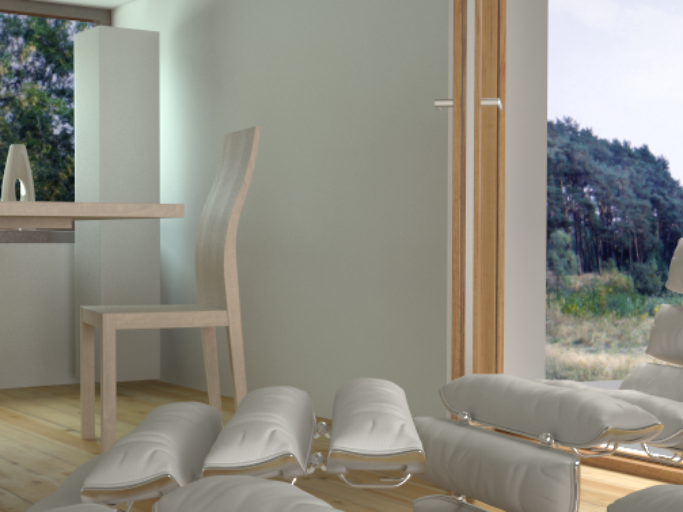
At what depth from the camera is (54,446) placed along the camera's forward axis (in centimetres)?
382

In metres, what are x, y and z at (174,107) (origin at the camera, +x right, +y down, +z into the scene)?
(-0.75, -0.66, 5.41)

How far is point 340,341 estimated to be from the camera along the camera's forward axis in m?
4.35

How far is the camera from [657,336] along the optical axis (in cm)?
266

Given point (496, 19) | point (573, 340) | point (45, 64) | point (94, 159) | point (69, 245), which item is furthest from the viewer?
point (573, 340)

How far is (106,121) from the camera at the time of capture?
506 cm

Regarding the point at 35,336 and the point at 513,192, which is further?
the point at 35,336

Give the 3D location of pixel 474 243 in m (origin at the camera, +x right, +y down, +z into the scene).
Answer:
(0.33, -0.03, 3.00)

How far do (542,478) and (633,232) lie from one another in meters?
17.3

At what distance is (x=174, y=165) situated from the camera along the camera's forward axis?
17.8 ft

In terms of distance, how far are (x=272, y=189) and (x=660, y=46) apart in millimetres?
15407

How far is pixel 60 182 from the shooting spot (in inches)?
230

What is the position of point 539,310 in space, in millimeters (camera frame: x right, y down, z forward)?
(673, 185, 4086)

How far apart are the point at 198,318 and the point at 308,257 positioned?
867 mm

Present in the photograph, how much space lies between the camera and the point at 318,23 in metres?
4.45

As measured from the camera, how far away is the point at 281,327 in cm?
468

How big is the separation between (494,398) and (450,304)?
1.56 meters

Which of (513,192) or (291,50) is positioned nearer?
(513,192)

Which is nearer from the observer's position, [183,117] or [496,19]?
[496,19]

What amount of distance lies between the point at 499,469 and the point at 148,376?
3.29 m

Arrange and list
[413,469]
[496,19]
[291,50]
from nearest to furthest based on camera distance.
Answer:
[413,469]
[496,19]
[291,50]

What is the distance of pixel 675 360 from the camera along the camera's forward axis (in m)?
2.65

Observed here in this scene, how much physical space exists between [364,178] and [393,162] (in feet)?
0.56
